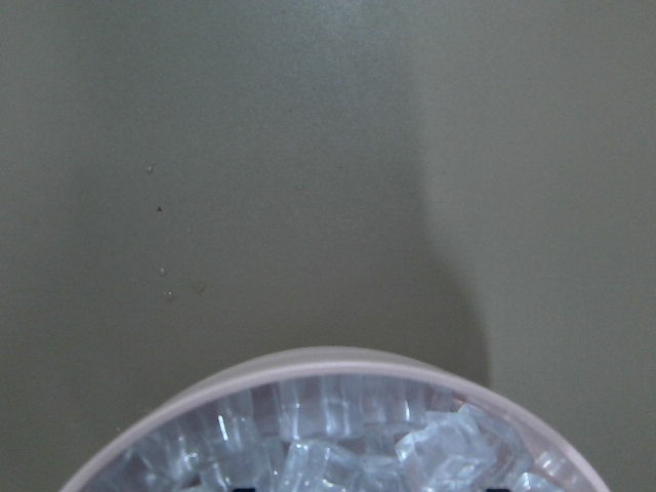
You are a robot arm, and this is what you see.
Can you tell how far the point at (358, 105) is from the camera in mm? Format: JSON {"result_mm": 219}
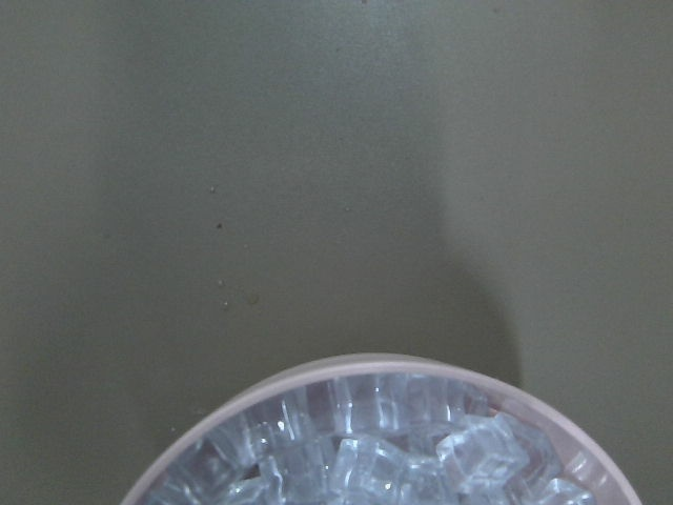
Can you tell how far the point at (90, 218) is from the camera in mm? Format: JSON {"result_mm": 238}
